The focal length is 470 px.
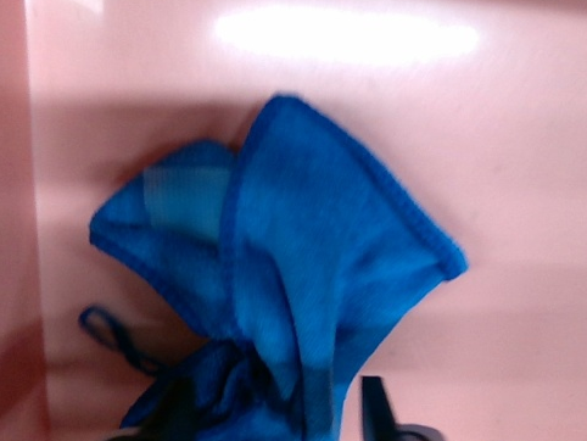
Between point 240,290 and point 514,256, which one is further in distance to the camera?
point 514,256

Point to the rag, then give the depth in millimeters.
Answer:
(281, 300), 166 millimeters

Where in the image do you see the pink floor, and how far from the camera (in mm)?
(524, 239), 189 mm

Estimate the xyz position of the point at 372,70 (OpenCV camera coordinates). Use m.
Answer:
(0.028, -0.054, 0.168)

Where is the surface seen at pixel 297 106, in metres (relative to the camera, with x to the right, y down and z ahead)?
(0.002, -0.040, 0.165)

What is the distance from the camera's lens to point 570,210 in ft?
0.610

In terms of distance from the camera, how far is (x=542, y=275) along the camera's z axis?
194 millimetres

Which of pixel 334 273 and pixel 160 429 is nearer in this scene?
pixel 160 429

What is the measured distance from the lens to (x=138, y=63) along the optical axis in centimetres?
16.4

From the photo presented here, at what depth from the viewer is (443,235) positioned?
172 mm

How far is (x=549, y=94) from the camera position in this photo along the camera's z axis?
0.172 metres

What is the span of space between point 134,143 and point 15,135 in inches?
1.51

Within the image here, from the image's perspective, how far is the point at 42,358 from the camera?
0.194 meters

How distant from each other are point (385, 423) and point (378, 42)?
124mm

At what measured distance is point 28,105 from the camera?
166 millimetres

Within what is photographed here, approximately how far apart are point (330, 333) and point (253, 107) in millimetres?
85

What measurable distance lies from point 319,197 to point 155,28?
0.080 meters

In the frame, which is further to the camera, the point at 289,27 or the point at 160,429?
the point at 289,27

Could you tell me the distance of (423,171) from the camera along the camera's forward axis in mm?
179
